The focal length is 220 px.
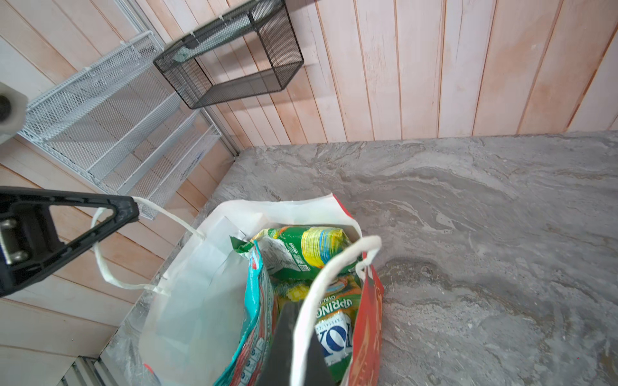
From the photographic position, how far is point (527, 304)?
0.291m

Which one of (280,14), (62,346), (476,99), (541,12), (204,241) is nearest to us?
(204,241)

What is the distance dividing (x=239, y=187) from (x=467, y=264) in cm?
61.7

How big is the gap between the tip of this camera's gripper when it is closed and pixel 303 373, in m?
0.036

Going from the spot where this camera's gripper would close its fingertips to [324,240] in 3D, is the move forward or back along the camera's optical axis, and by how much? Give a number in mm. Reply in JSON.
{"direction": "forward", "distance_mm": 122}

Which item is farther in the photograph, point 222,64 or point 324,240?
point 222,64

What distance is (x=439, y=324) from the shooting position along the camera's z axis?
1.032 feet

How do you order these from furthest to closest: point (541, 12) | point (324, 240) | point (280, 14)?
point (280, 14)
point (541, 12)
point (324, 240)

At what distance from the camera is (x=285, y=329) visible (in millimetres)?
74

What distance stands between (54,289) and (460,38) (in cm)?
100.8

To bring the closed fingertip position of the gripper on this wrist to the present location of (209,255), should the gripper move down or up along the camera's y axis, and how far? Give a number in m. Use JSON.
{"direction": "down", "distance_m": 0.025}

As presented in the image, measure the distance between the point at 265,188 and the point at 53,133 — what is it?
48.9 centimetres

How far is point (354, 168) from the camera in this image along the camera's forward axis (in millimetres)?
569

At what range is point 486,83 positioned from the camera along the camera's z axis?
408 mm

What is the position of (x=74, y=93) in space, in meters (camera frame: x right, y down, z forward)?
(-0.504, -0.208, 0.496)

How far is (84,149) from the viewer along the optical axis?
538mm

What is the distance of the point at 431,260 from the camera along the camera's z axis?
36.7cm

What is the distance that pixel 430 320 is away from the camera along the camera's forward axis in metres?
0.322

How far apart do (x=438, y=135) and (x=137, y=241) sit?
88.0cm

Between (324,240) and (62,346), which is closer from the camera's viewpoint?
(324,240)

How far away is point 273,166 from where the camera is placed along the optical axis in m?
0.727

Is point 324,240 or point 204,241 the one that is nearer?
point 324,240

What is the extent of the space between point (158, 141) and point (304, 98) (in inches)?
18.46

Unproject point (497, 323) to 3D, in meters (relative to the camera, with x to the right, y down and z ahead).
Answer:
(0.277, 0.170, 0.292)

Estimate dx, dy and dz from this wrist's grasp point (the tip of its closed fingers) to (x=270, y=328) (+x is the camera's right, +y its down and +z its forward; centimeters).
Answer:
(-2.3, 7.9, 12.0)

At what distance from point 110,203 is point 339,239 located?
0.197m

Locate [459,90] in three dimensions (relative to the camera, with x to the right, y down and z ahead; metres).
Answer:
(0.334, -0.187, 0.435)
